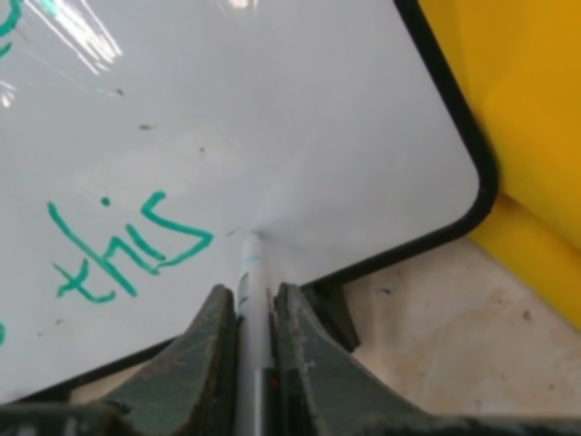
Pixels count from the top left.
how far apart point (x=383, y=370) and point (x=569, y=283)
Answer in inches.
3.0 inches.
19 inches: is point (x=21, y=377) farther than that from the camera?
No.
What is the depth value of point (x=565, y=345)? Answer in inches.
7.7 inches.
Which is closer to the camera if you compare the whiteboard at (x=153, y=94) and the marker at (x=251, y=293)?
The marker.
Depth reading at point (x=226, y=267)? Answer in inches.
8.3 inches.
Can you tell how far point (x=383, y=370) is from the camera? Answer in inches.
8.7 inches.
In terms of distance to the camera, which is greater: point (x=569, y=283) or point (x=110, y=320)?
Point (x=110, y=320).
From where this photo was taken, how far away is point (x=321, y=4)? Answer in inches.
6.3 inches.
